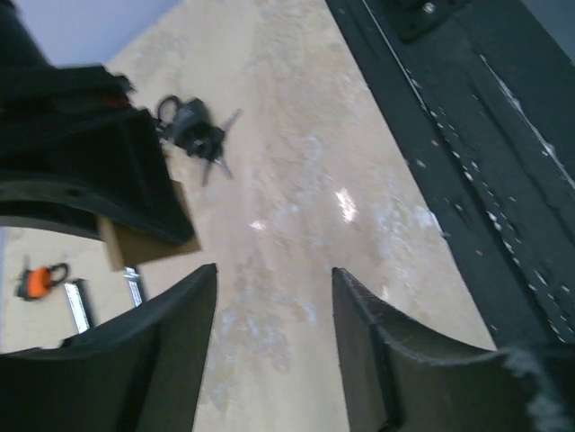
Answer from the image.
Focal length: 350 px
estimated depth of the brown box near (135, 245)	19 centimetres
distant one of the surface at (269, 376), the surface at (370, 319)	the surface at (269, 376)
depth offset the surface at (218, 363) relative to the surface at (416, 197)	5 centimetres
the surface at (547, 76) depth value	29 centimetres
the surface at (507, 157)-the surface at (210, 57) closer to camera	the surface at (507, 157)
